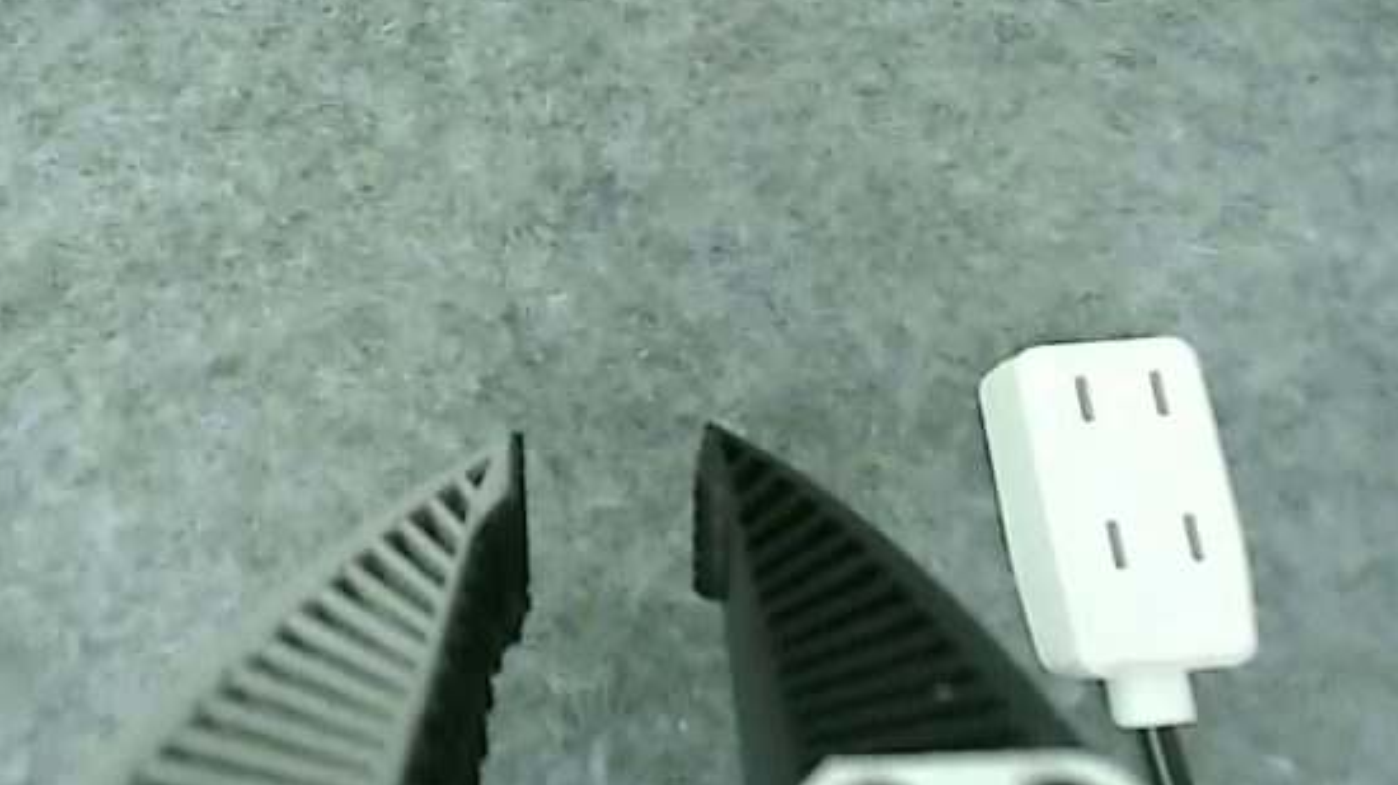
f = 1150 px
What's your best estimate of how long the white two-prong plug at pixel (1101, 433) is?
5.6 centimetres

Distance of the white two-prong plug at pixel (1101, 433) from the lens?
17.4 centimetres

